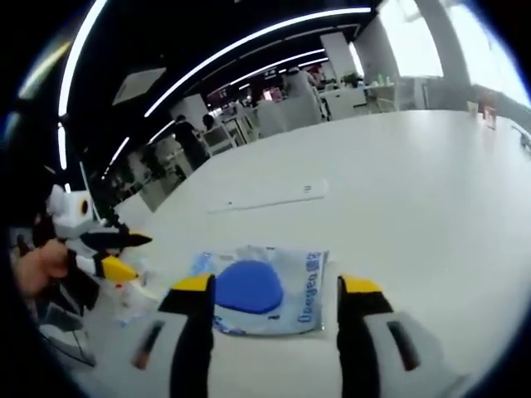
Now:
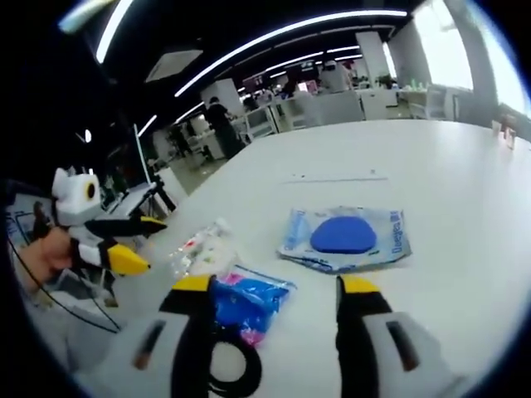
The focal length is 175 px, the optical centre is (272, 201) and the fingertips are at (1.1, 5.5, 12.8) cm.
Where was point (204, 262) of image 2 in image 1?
[124, 306]
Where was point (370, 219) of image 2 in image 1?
[280, 265]
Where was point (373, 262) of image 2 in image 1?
[270, 330]
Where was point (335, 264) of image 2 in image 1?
[229, 323]
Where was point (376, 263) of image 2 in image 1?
[272, 332]
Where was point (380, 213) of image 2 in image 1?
[295, 256]
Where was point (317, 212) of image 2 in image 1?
[222, 254]
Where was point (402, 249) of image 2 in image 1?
[312, 318]
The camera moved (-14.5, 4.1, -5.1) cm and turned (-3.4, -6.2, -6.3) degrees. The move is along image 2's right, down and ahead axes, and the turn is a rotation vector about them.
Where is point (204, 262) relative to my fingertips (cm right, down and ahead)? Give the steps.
Same point in image 1: (124, 306)
Lens distortion: too large to triangulate
Depth by eye: about 26.7 cm
Right of the camera: about -11.6 cm
Down from the camera: about 10.4 cm
Offset = (right, down, depth) - fingertips = (-11.6, 10.4, 26.7) - (1.1, 5.5, 12.8) = (-12.7, 4.9, 13.9) cm
If I closed now, would that point be between the fingertips? no
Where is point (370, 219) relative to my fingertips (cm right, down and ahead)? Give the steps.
Same point in image 1: (280, 265)
Lens distortion: too large to triangulate
Depth by eye: about 26.7 cm
Right of the camera: about 16.9 cm
Down from the camera: about 3.1 cm
Offset = (right, down, depth) - fingertips = (16.9, 3.1, 26.7) - (1.1, 5.5, 12.8) = (15.8, -2.4, 13.9) cm
If I closed now, would that point be between the fingertips? no
